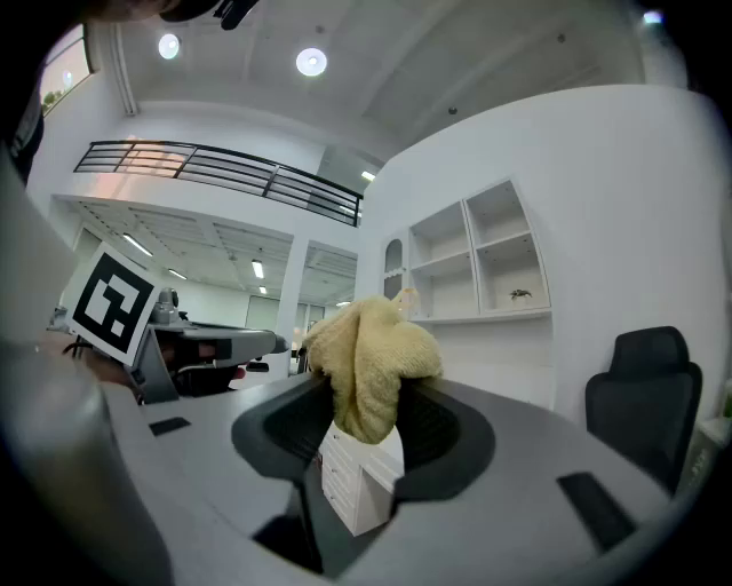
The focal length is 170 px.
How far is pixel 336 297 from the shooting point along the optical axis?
5.072 meters

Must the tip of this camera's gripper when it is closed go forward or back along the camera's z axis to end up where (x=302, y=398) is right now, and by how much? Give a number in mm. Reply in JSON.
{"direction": "back", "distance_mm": 42}

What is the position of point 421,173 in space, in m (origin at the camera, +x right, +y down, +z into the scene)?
(0.552, -1.211, 1.552)

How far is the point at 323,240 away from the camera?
7.760 feet

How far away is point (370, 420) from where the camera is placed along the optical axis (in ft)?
0.254

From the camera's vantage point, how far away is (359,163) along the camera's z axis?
3.478 m

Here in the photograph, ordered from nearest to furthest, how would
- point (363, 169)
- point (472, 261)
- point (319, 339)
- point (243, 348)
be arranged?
1. point (319, 339)
2. point (243, 348)
3. point (472, 261)
4. point (363, 169)

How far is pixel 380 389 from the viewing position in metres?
0.076

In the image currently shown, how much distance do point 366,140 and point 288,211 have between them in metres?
2.559

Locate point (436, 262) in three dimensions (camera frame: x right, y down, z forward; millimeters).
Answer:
(380, -154, 920)

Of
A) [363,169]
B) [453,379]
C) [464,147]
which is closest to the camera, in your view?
[453,379]

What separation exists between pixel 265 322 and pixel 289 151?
4.918 meters

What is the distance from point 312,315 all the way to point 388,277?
455.6 cm

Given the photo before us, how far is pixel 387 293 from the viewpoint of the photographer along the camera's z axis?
1.189 meters

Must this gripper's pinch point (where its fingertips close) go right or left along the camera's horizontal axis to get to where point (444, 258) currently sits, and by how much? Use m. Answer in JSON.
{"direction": "right", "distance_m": 0.412}

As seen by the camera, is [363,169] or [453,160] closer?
[453,160]

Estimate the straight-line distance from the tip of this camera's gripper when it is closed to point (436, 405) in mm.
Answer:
60

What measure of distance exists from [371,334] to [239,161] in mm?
3486

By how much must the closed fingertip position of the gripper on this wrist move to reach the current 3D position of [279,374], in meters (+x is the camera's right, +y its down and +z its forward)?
(-0.655, 0.580, 1.028)

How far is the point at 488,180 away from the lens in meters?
0.909

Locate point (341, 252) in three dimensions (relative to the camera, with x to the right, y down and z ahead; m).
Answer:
(-0.410, -0.580, 2.593)

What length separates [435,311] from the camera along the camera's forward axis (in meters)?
1.122

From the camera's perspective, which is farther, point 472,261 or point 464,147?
point 464,147

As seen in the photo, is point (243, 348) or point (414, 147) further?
point (414, 147)

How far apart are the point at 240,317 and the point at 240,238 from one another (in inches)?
136.70

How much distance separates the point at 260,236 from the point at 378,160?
3055 millimetres

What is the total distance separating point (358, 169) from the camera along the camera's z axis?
3514 mm
